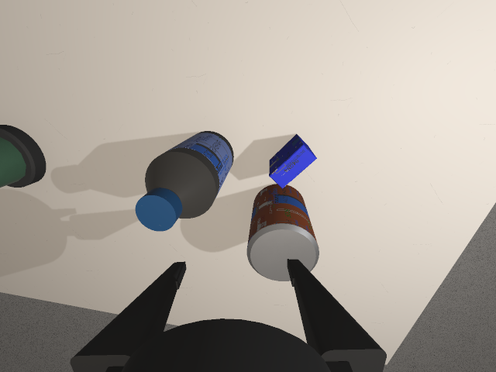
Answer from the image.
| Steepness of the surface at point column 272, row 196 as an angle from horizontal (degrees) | 90 |
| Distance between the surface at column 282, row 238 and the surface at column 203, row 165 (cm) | 10.3 |
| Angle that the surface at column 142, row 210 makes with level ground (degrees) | 0 |
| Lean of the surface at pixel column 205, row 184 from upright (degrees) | 33 |
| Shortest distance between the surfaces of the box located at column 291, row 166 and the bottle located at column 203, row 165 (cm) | 4.8 |
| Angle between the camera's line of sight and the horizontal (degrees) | 67 |
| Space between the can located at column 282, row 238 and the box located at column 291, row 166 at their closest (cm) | 1.8 |
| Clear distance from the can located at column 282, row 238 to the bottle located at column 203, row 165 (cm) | 5.2 |
